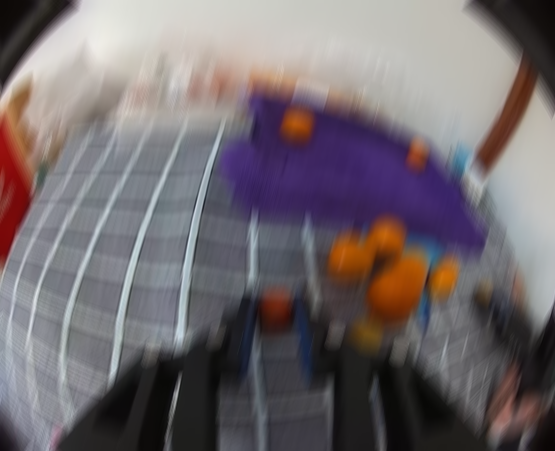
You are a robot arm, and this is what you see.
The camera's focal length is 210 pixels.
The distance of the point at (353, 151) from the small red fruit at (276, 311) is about 238mm.
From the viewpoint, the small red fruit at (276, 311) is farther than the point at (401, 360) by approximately 50mm.
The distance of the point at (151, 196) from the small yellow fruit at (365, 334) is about 186mm.
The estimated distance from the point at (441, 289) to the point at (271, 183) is 176mm.
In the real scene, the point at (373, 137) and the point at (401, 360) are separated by 335mm, point to point.
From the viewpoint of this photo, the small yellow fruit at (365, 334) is 111mm away.
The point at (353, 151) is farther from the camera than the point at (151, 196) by 102mm.
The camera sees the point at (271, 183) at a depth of 140mm.
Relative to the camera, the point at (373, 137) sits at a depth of 291mm.
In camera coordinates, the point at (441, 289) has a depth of 148mm.
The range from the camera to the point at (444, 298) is 160mm.
